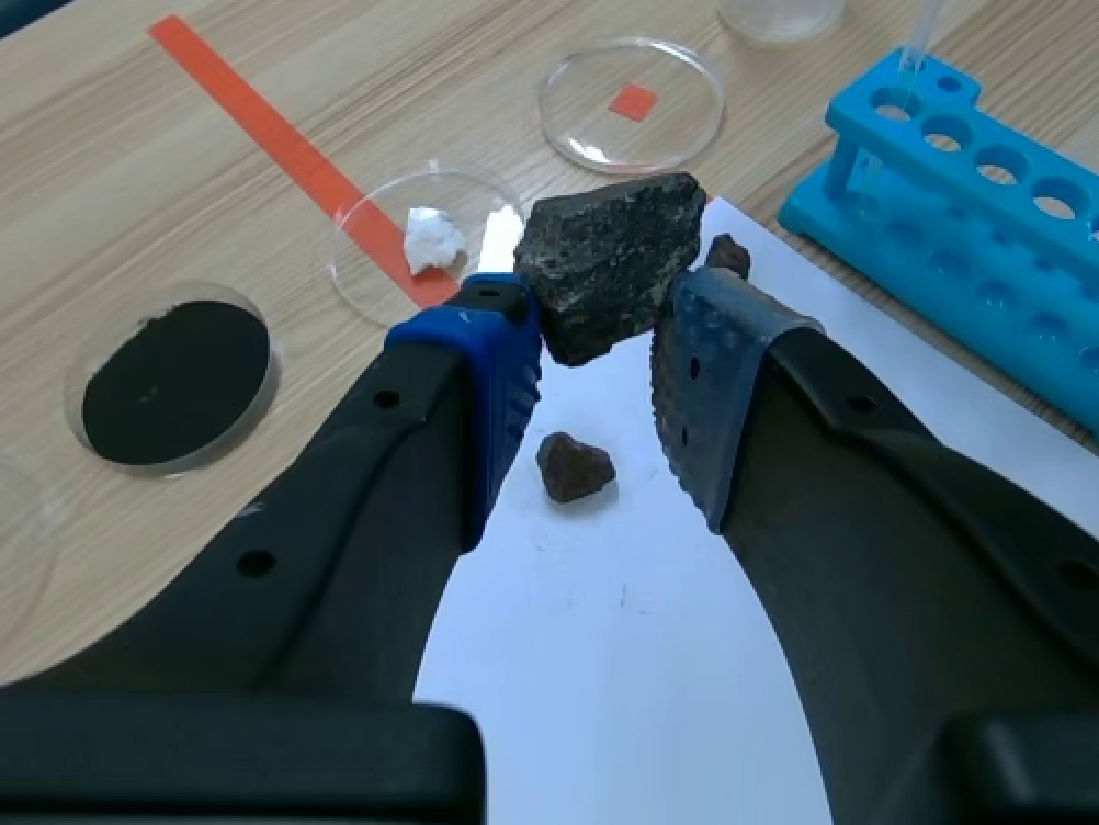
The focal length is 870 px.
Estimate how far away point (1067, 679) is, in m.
0.067
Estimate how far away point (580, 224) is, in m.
0.142
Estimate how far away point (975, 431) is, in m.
0.322
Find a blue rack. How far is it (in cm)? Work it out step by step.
Location: (968, 249)
Edges: (953, 335), (1074, 162)
Size in pixels = sqrt((1074 - 953)^2 + (335 - 162)^2) = 211 px
True size: about 7.4 cm
Depth = focal length * true size / size in pixels = 870 * 7.4 / 211 = 30.5 cm
